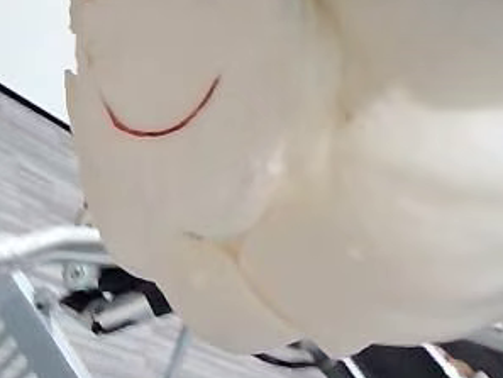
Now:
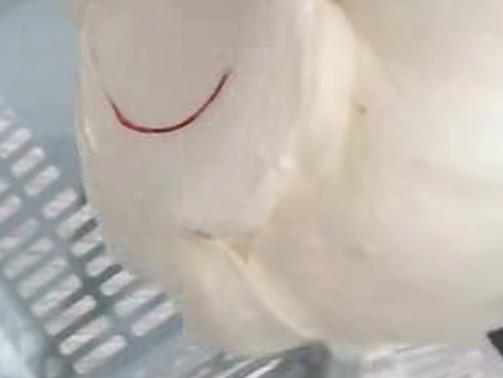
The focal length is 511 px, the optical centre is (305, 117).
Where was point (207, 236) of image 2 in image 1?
moved
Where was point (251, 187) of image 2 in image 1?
moved
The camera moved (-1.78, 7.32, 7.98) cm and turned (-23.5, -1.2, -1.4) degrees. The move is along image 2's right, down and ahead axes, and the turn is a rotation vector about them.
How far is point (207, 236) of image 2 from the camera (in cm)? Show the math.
Match in image 1: it moved, so can't triangulate
Depth by eye ≈ 7.4 cm
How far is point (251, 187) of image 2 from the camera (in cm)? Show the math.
Match in image 1: it moved, so can't triangulate
Depth by eye ≈ 6.9 cm
